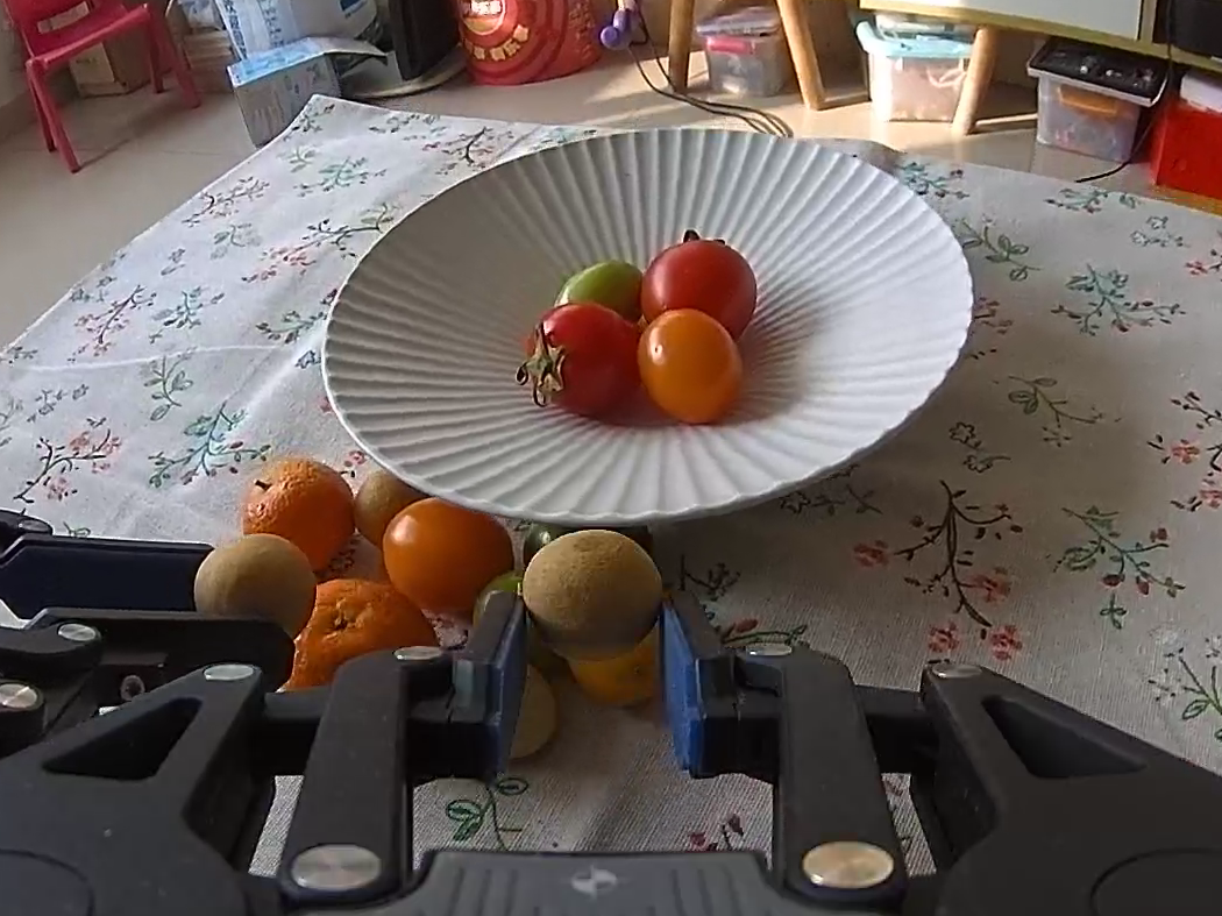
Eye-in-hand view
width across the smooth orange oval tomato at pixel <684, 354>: 1.2 inches.
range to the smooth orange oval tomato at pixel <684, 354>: 9.9 inches.
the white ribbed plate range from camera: 10.9 inches.
